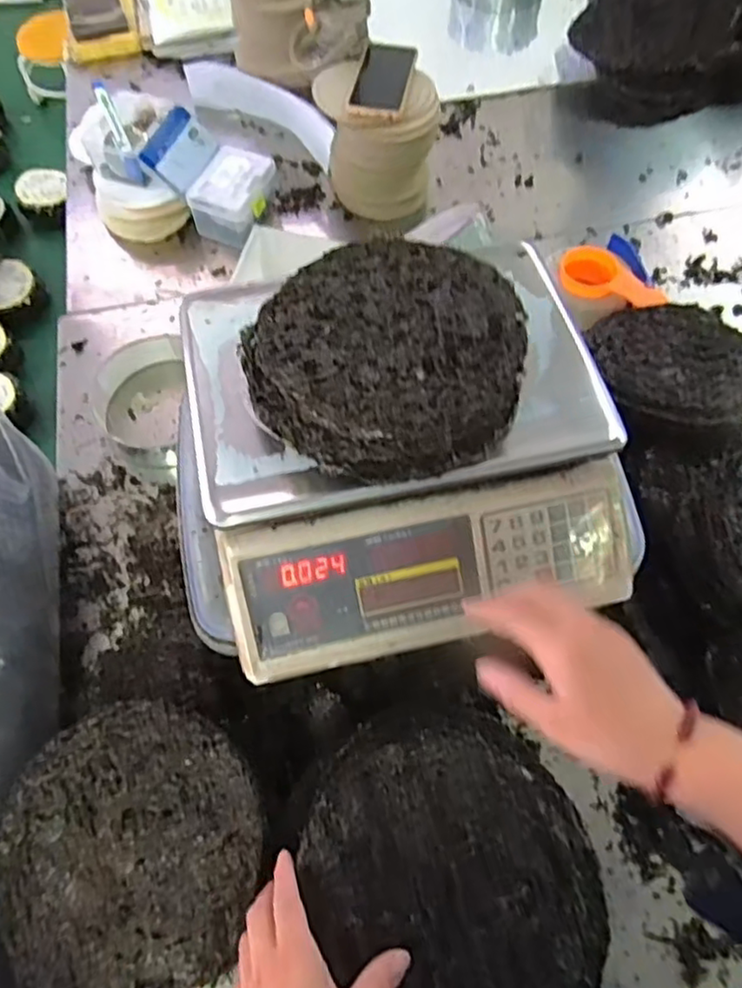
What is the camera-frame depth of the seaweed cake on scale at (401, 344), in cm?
49.3
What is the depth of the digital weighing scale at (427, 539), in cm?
54.7
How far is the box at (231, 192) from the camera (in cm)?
97.5
